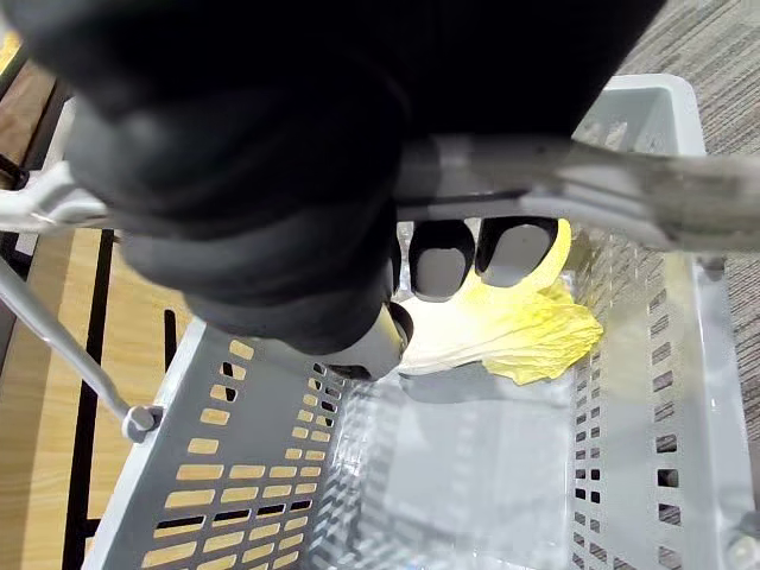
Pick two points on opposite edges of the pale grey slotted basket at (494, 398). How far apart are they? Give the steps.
Actual size ≈ 26.4 cm
Edge pixels: (157, 398), (740, 398)
Size in pixels = 740 − 157 = 583 px
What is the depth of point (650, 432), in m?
0.171
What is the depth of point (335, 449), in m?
0.350
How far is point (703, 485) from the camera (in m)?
0.120
